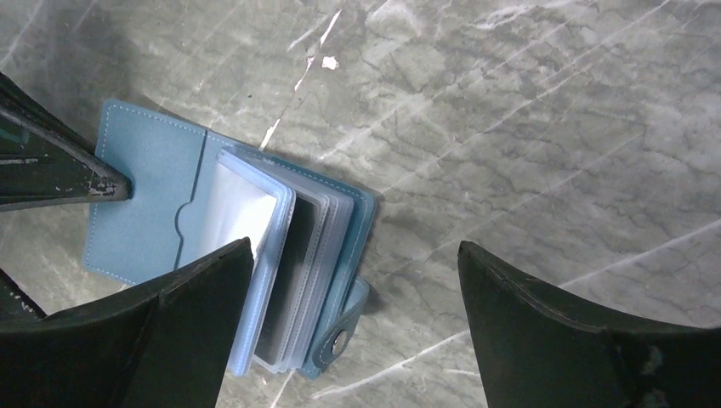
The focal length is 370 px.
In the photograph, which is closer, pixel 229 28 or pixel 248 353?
pixel 248 353

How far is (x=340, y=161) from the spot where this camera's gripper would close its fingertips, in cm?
4.8

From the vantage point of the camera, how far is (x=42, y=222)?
0.248 meters

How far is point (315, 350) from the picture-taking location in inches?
6.89

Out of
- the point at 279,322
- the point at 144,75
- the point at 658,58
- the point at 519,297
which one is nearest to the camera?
the point at 519,297

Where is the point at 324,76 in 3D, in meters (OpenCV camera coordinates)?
(-0.020, -0.059, 0.173)

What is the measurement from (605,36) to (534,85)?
1.16 inches

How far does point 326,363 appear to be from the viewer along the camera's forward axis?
0.185 m

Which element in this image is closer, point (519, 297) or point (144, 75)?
point (519, 297)

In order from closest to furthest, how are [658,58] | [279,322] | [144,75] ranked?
[658,58] < [279,322] < [144,75]

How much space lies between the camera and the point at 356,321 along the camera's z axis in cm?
18.6

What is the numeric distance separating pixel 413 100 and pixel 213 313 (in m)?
0.115

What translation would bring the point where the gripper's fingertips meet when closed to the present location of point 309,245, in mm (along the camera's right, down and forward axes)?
(-19, 0, 11)

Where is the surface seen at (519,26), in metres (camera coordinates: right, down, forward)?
(0.061, -0.070, 0.146)

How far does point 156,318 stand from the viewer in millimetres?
83

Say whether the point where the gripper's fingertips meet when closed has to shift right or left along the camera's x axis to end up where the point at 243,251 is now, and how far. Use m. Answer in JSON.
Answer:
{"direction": "left", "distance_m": 0.041}

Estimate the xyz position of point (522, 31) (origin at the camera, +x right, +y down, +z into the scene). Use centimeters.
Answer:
(6.2, -6.8, 14.6)

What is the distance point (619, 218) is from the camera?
145mm

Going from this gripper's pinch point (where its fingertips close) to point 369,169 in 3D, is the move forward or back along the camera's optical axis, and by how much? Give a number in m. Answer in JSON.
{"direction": "forward", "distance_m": 0.024}

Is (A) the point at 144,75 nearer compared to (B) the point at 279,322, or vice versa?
(B) the point at 279,322

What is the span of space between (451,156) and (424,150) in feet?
0.040

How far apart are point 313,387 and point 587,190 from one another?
0.547ft

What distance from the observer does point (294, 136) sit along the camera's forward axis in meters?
0.182

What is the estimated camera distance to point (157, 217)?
0.211 meters

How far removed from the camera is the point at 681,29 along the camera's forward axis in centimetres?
13.1

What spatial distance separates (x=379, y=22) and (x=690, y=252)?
6.12 inches
